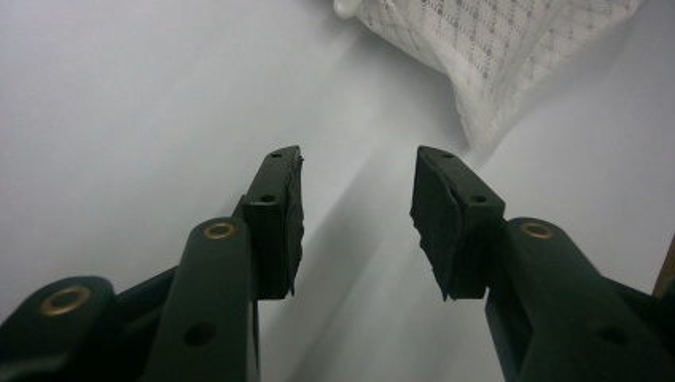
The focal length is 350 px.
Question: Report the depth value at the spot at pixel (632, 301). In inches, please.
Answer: Roughly 2.4 in

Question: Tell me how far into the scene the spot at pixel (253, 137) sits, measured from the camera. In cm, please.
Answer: Roughly 13.9 cm

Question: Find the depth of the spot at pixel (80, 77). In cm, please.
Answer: Roughly 13.9 cm

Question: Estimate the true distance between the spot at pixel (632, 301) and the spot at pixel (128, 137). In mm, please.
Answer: Roughly 158 mm

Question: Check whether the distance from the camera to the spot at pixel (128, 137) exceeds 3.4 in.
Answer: Yes

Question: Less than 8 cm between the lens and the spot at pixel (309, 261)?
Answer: No

